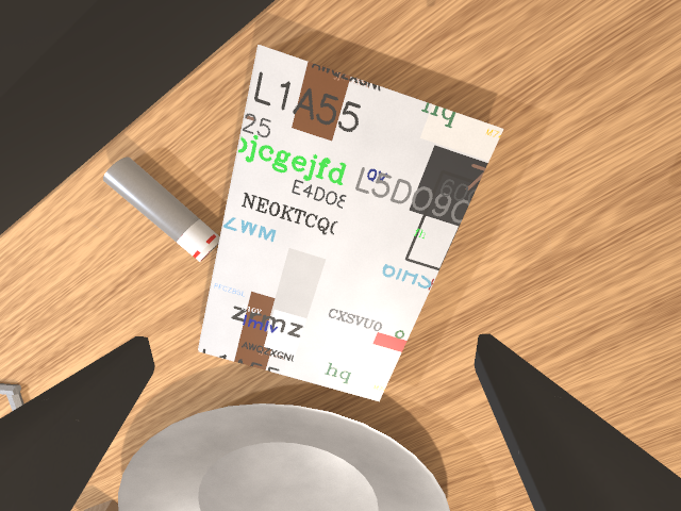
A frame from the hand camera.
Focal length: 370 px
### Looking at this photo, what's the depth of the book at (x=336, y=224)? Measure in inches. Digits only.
7.7

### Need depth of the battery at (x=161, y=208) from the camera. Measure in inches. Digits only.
7.7

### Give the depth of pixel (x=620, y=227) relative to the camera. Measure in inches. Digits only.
8.1

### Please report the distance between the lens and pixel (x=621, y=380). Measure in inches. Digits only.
9.6

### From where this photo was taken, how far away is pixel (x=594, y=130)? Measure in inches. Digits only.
7.4

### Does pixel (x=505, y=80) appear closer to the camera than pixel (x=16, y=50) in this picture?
Yes.

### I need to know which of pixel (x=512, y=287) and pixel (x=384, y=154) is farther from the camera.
pixel (x=512, y=287)

